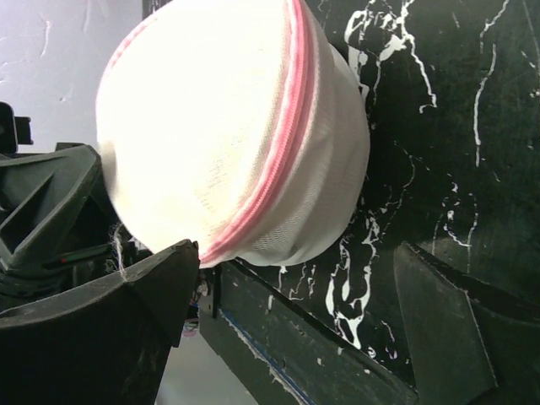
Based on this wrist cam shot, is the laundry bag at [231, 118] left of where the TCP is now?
Yes
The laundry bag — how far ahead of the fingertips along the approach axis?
43 millimeters
